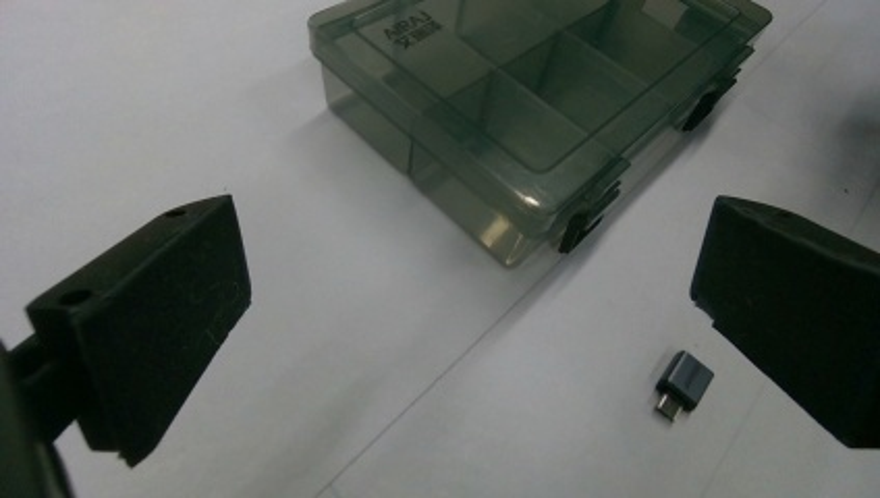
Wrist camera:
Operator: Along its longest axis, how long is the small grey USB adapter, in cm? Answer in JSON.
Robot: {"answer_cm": 2.4}
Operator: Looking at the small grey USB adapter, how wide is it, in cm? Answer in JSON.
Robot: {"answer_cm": 1.5}
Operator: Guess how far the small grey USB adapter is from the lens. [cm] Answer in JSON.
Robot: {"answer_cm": 16.9}
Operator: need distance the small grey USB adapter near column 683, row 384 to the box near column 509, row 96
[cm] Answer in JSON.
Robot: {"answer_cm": 13.1}
